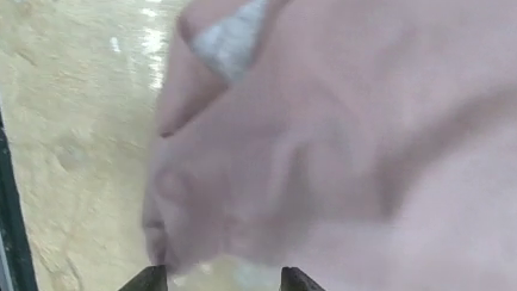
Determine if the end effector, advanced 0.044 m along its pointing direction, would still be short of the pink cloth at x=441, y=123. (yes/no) No
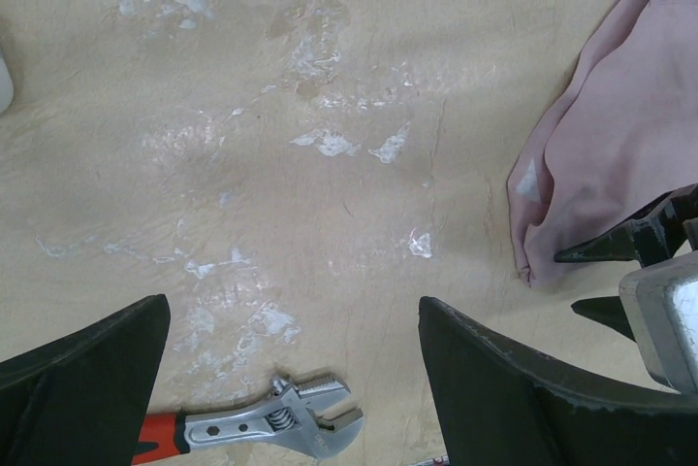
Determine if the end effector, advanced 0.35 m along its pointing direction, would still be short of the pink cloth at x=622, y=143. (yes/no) No
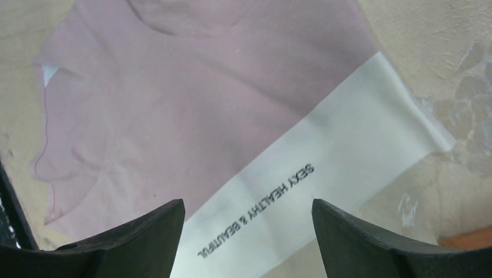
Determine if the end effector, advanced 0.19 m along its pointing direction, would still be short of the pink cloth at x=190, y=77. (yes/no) No
